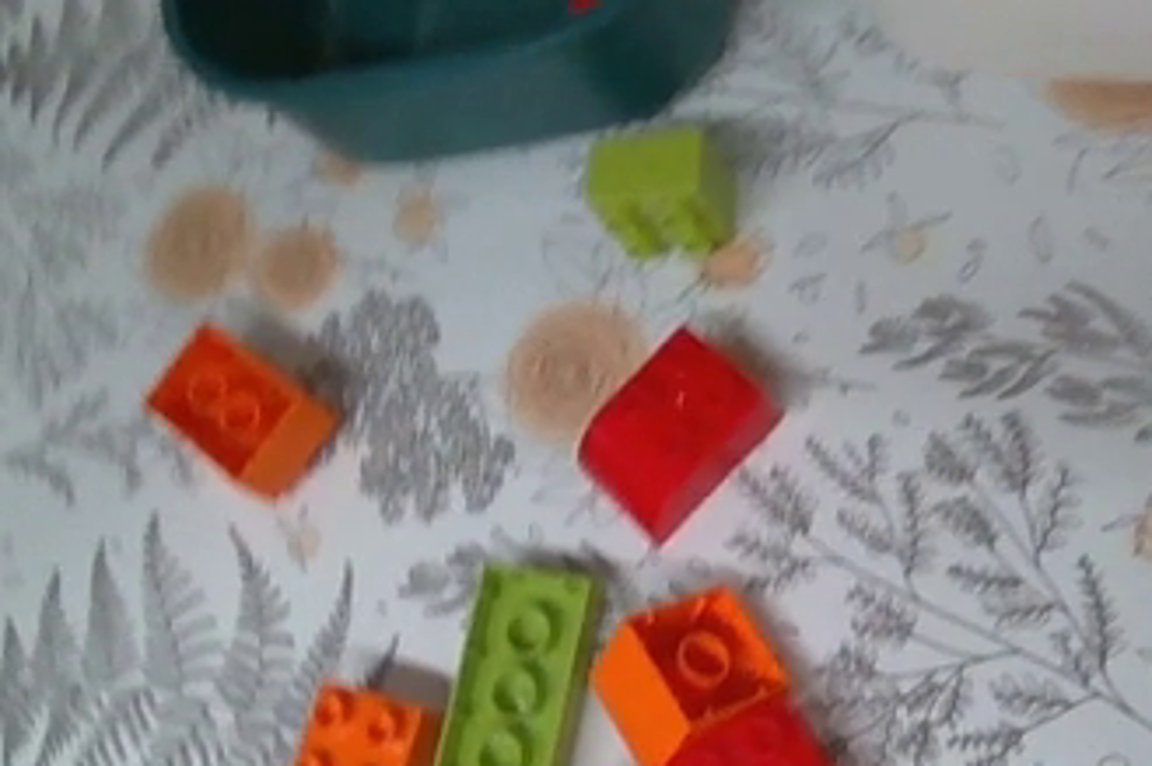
Question: A list of the two items meant to run from right to left was accidentally written left to right. Which item heads that mistaken list, the green brick at 519,683 or the orange lego at 218,396?
Answer: The orange lego

Question: Copying the photo's arrangement of the green brick at 519,683 and the orange lego at 218,396 onto a shelf, which side would the orange lego at 218,396 occupy, left or right?
Answer: Left

